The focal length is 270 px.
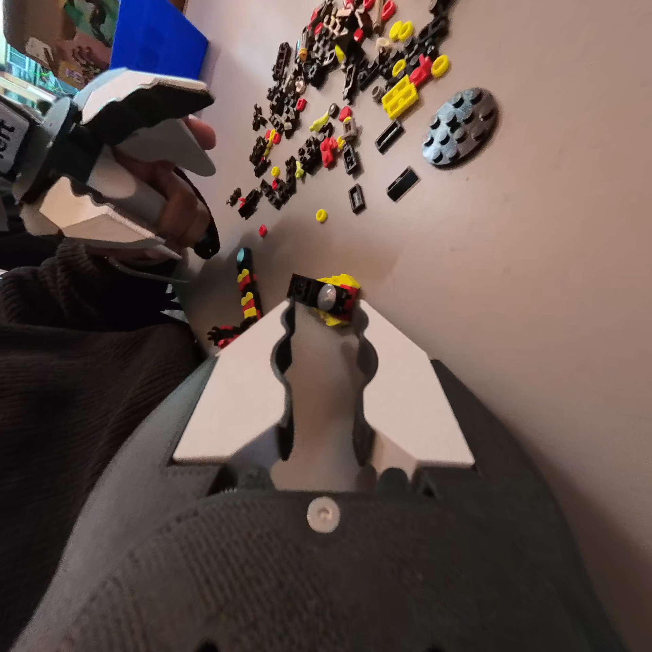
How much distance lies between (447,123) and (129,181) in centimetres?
19.7

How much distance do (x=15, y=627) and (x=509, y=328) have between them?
0.915 feet

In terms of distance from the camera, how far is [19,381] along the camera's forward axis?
22.3 cm

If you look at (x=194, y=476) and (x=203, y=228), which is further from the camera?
(x=203, y=228)

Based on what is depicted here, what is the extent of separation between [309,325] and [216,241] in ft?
0.49

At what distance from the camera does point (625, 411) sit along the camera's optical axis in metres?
0.08

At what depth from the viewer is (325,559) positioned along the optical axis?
0.04 metres

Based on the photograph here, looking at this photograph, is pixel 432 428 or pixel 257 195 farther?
pixel 257 195

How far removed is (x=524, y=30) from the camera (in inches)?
4.37

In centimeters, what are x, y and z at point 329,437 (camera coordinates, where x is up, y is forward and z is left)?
(-6.7, 16.3, -0.2)

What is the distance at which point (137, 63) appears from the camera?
38.3 cm

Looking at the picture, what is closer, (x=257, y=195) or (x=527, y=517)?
(x=527, y=517)

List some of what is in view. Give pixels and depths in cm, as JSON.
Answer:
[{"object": "small black-red-yellow lego sub-assembly", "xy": [326, 296], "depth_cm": 15.4}, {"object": "longer black-red-yellow built strip", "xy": [248, 292], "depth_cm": 23.1}]

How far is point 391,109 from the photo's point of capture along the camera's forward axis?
0.15 m

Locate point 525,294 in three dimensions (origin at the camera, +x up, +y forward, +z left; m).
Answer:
(0.012, 0.102, -0.074)

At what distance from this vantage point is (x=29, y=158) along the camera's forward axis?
0.17 metres

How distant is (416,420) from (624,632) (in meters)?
0.09

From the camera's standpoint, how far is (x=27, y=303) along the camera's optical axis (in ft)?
0.94
